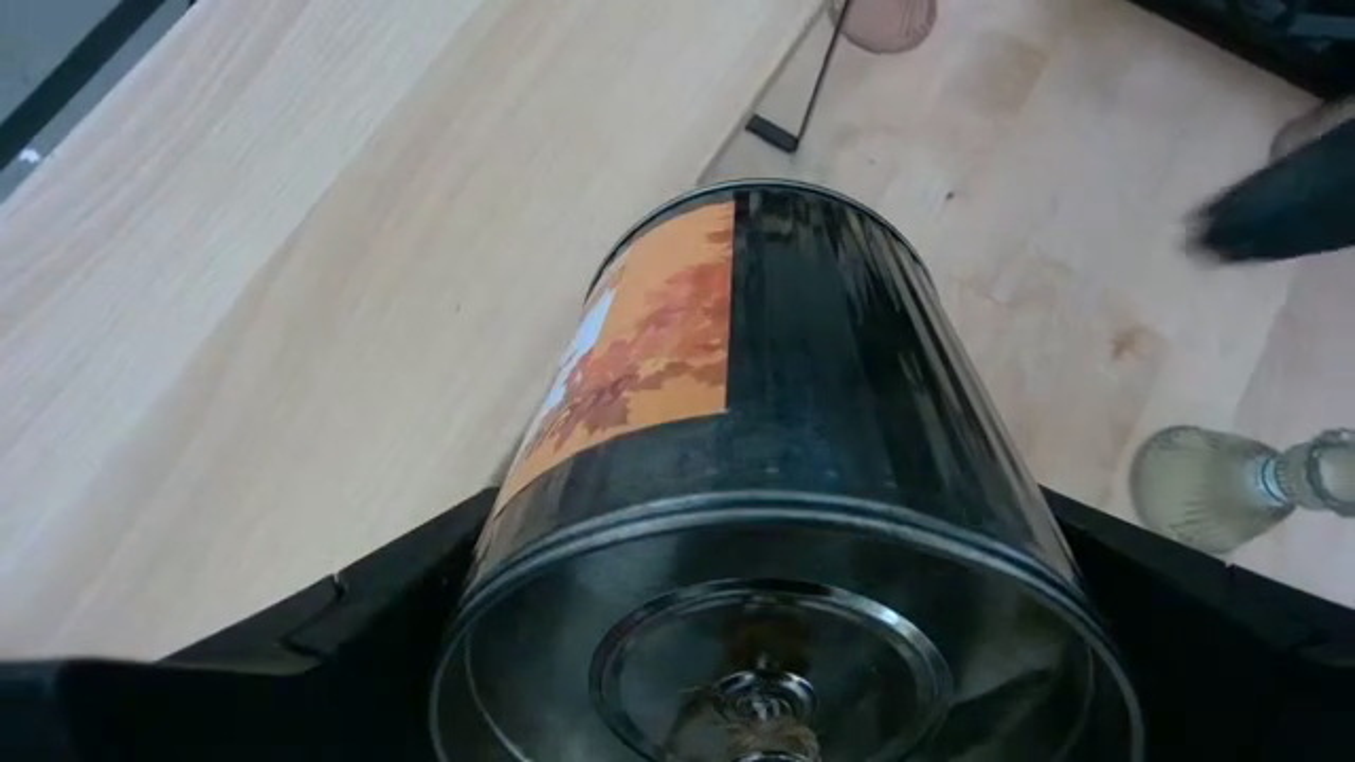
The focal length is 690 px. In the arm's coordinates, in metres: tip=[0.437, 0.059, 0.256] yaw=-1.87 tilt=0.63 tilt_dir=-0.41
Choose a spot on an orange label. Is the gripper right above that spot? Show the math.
Orange label: pixel (659, 335)
Where the gripper would land: (746, 508)
Gap right in the picture ≈ -0.015 m
Gap up in the picture ≈ 0.019 m
Picture right, in the arm's axes = (cos(yaw), sin(yaw)) = (cos(-1.87), sin(-1.87)) = (-0.295, -0.956)
Picture up, in the arm's axes = (-sin(yaw), cos(yaw)) = (0.956, -0.295)
Move = gap right · picture right + gap up · picture up = -0.015 · (-0.295, -0.956) + 0.019 · (0.956, -0.295) = (0.023, 0.009) m
Target = tip + move = (0.437, 0.059) + (0.023, 0.009) = (0.460, 0.068) m
Distance to move = √(0.023² + 0.009²) = 0.025 m
Lined up (within 0.02 m)? 0.025 ≥ 0.02, so no
